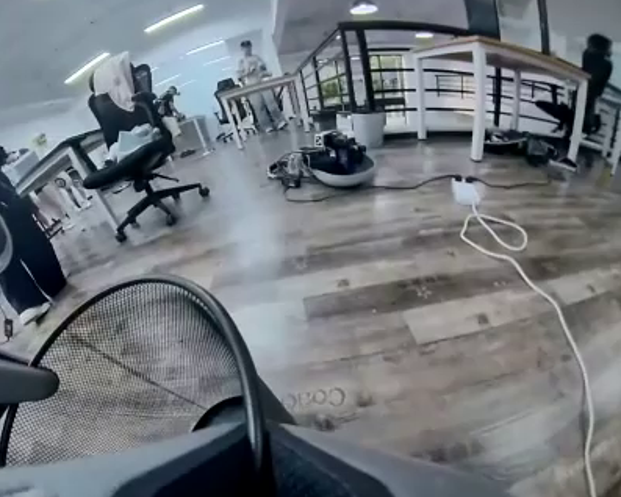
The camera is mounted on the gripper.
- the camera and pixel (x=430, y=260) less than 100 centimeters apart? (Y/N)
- Y.
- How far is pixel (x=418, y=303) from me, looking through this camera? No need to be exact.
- Approximately 55 centimeters.
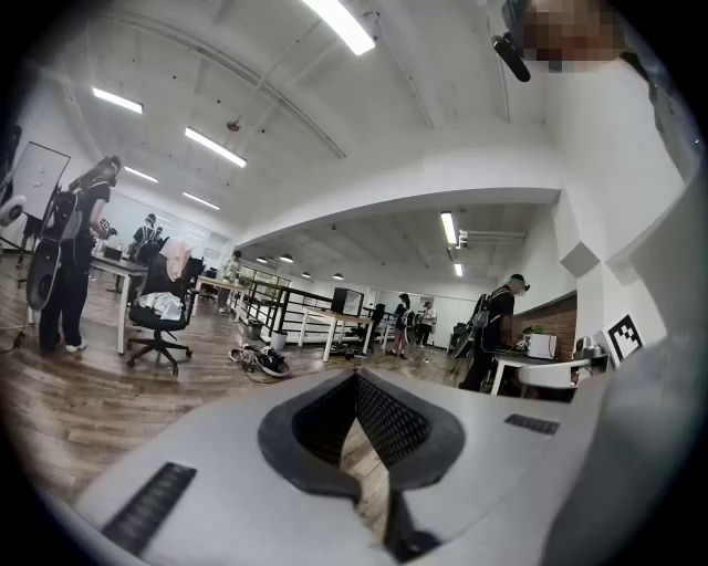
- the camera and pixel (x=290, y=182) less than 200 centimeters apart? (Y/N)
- N.
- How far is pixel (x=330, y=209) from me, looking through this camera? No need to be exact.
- Approximately 237 centimeters.
